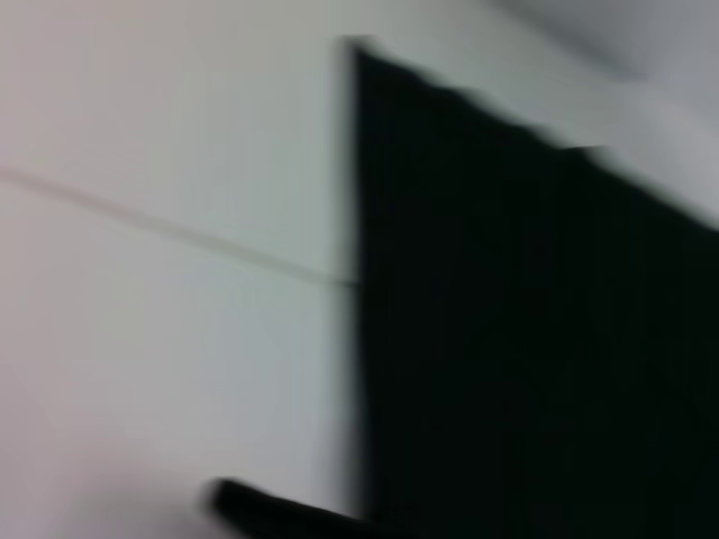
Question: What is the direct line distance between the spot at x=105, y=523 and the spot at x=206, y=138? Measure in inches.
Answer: 8.5 inches

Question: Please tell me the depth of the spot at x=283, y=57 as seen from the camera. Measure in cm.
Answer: 47.6 centimetres

